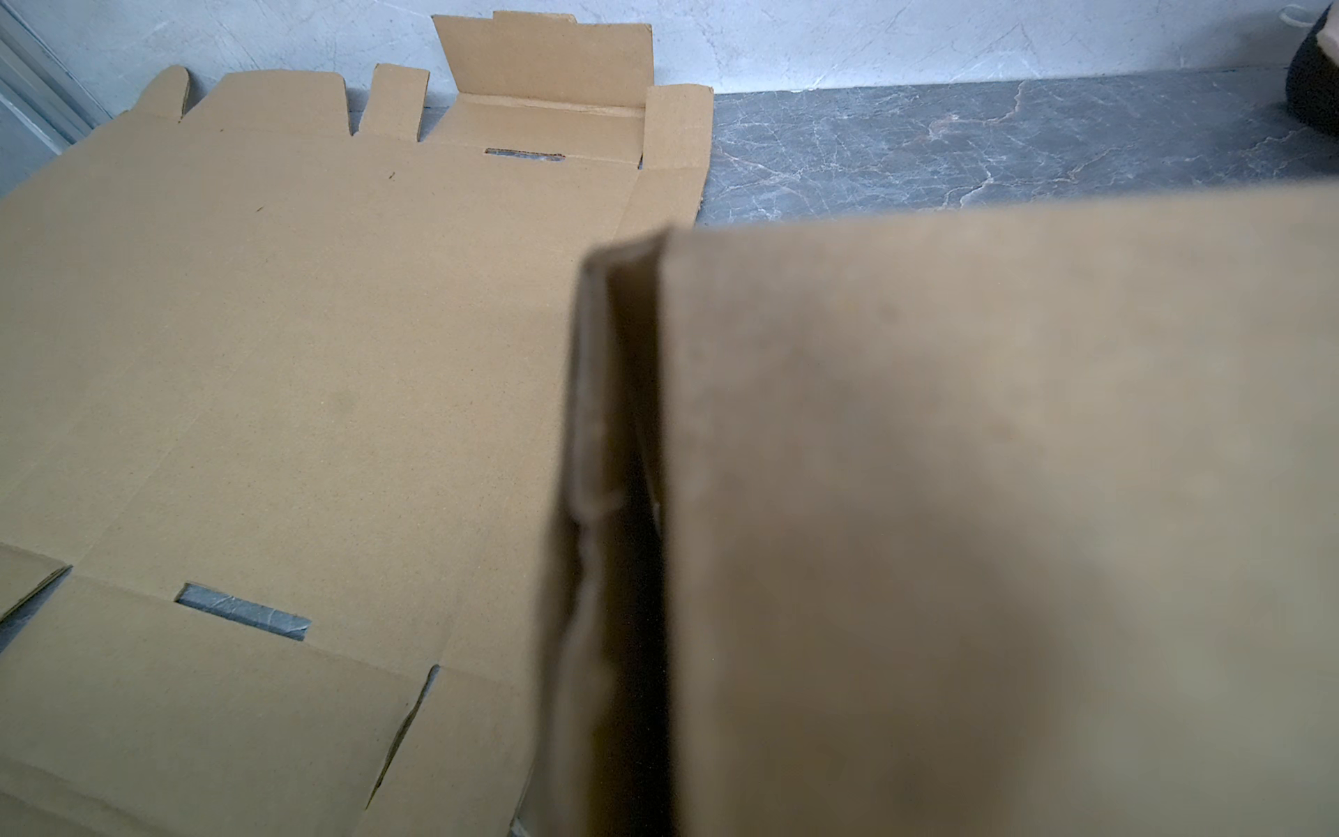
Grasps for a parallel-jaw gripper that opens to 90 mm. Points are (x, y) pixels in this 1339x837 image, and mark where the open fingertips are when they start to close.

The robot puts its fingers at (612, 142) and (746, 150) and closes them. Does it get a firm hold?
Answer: Yes

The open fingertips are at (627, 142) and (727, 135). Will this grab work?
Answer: Yes

